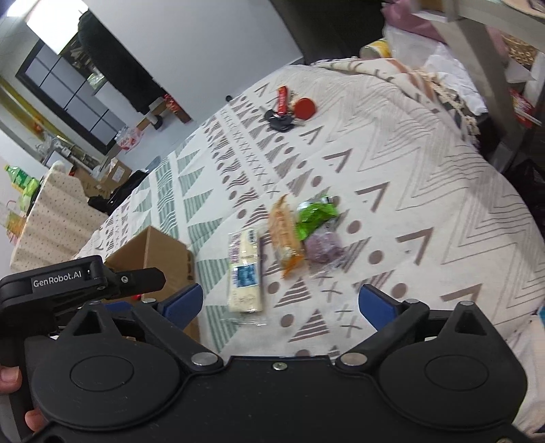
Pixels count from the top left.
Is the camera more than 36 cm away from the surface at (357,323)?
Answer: No.
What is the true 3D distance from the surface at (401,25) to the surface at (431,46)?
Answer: About 7.4 cm.
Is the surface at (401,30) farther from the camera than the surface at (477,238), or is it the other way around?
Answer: The surface at (401,30).
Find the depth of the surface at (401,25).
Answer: About 33.6 cm.
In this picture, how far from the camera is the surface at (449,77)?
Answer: About 31.4 cm.
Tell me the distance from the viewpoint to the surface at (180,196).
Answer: About 51.4 cm.
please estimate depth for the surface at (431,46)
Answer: About 31.8 cm.
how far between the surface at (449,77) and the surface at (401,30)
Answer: About 13.9 cm.
